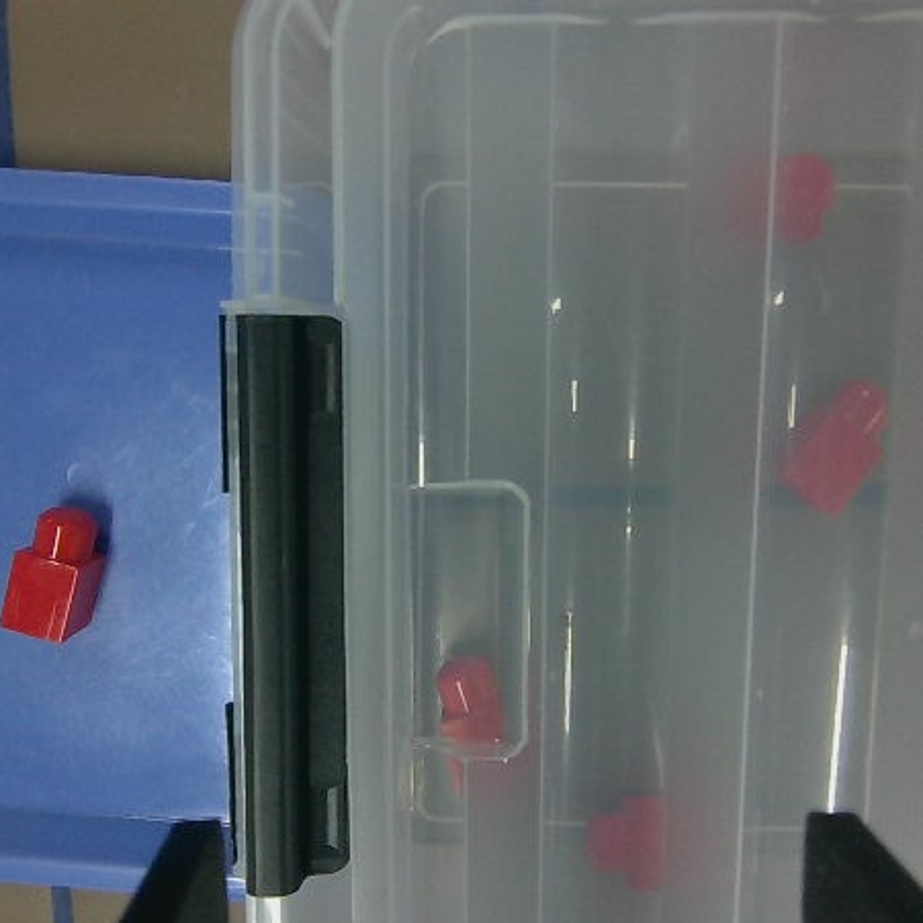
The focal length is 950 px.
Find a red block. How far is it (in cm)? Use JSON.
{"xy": [54, 582], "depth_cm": 42.7}
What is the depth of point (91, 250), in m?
0.429
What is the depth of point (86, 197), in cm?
40.1
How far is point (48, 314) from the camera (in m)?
0.434
